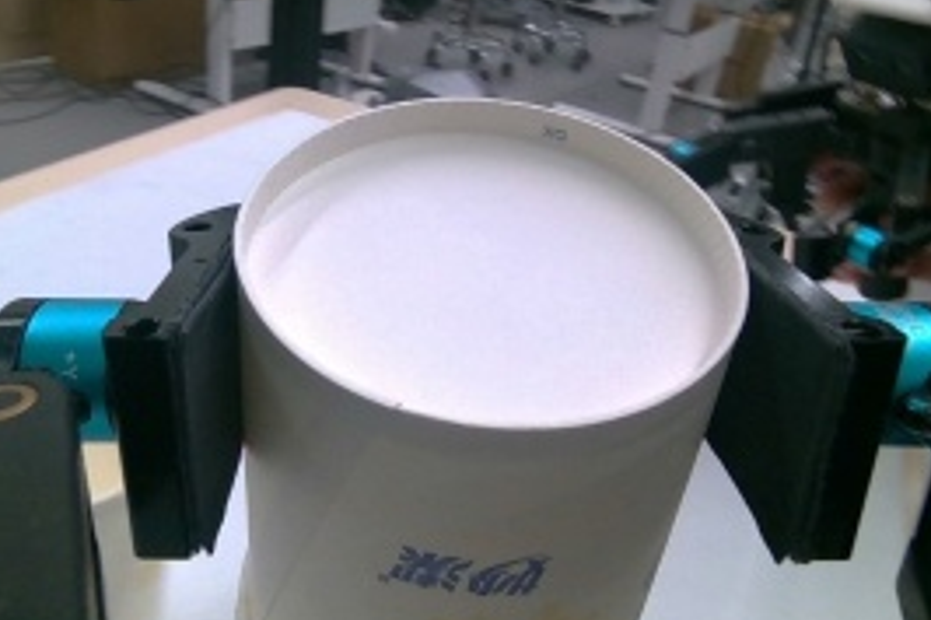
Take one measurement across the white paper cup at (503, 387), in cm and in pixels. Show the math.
Physical span ≈ 4.8 cm
Opposite edges: (246, 387), (715, 387)
Span in pixels = 715 − 246 = 469 px
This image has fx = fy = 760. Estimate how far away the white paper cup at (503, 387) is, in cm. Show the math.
Depth = focal length × physical span / span in pixels = 760 × 4.8 / 469 = 7.8 cm
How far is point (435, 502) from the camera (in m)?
0.070
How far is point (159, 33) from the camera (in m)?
2.533
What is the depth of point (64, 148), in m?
2.038
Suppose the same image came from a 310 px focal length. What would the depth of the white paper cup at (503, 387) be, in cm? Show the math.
Depth = focal length × physical span / span in pixels = 310 × 4.8 / 469 = 3.2 cm
